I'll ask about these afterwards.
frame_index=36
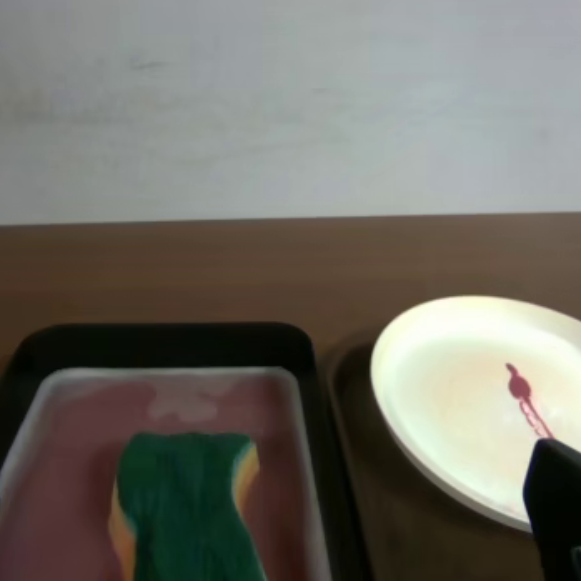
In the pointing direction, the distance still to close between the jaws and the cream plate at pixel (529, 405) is 20.7 centimeters.
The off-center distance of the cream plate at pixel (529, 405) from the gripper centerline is 17.1 centimeters to the right.
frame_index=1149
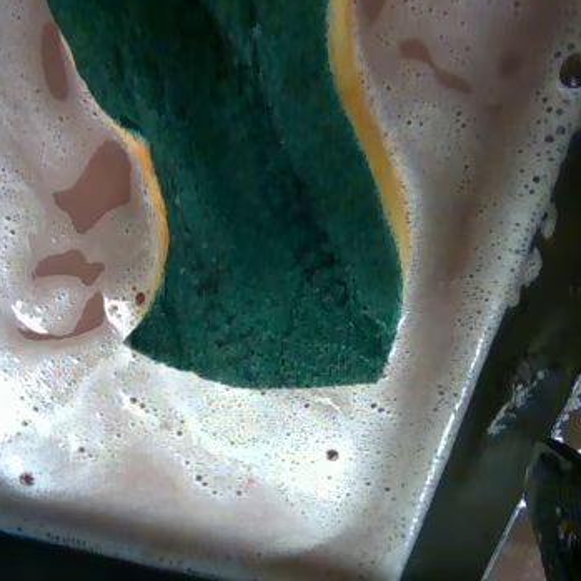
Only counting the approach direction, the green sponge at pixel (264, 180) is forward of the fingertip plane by 4.3 centimeters.
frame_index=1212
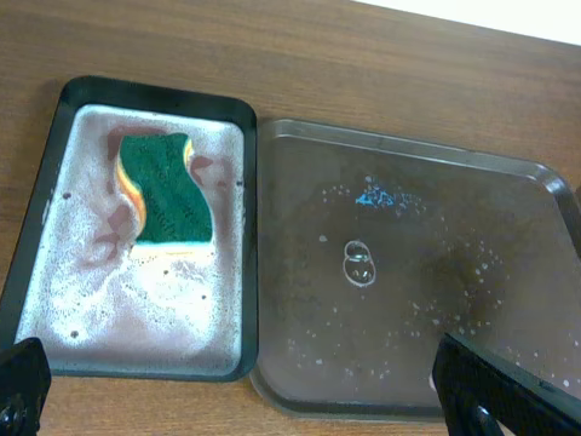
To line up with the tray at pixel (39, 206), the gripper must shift left.
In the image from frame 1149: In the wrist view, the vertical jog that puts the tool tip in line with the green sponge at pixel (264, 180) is 4.1 centimeters up.
